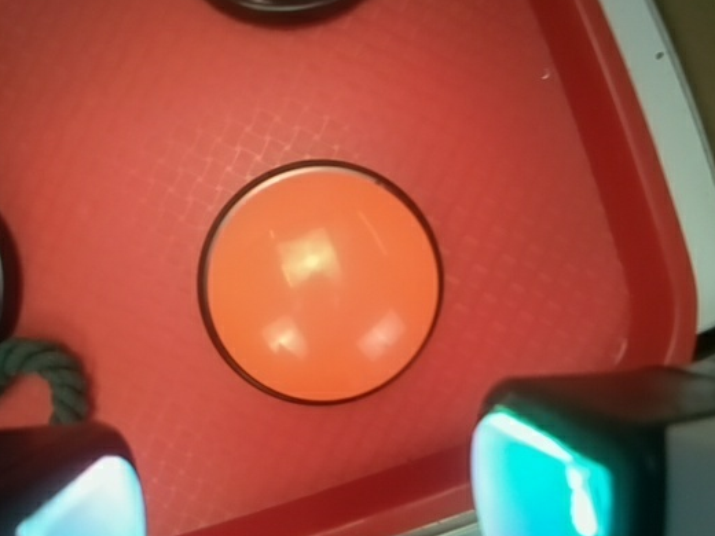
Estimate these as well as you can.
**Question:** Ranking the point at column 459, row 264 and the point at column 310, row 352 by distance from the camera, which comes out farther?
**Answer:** the point at column 459, row 264

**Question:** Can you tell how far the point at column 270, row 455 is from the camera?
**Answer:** 6.6 in

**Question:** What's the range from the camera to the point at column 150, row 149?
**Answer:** 6.4 in

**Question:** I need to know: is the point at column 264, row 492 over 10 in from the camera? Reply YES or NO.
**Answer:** NO

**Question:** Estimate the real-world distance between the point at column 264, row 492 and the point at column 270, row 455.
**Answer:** 0.6 in

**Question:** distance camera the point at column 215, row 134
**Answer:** 6.5 in

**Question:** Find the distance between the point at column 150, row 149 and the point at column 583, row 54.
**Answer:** 6.5 in

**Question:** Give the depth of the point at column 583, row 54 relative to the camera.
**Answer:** 6.7 in

